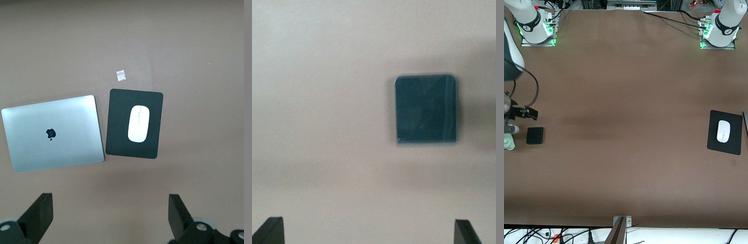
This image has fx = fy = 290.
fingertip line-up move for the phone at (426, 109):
right: 5.5 cm, then up: 5.2 cm
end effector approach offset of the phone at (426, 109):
19.0 cm
